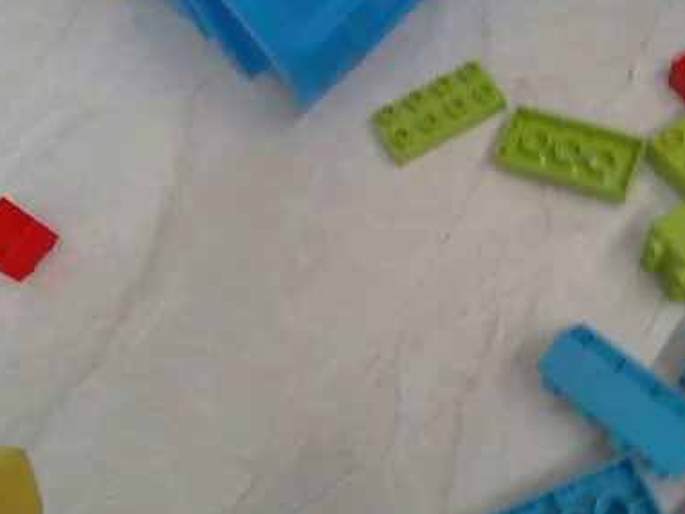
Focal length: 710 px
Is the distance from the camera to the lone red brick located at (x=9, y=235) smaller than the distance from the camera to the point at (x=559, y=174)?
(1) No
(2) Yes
1
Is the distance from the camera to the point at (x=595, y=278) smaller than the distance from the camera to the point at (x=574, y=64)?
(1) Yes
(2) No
1
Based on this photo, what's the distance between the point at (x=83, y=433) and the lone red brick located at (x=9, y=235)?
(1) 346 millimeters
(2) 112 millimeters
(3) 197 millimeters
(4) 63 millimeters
2
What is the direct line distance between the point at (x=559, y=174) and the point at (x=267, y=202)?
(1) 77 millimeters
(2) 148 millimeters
2
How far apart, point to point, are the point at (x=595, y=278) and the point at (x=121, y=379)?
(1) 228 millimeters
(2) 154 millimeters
1
